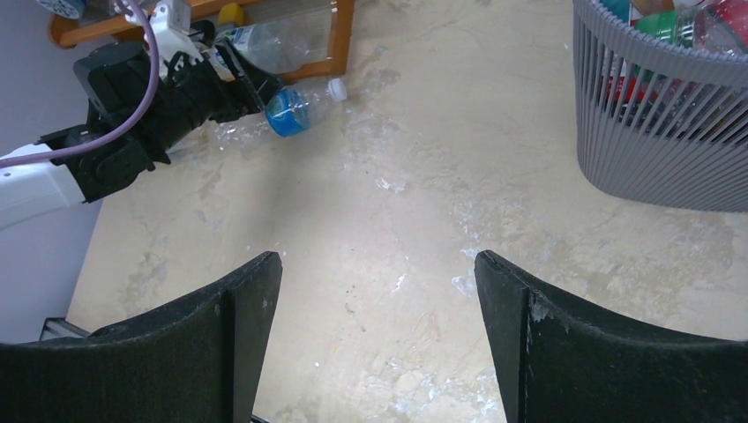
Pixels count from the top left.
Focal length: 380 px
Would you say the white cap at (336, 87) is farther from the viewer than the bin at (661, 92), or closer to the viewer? Farther.
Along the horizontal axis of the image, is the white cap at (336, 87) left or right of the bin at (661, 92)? Left.
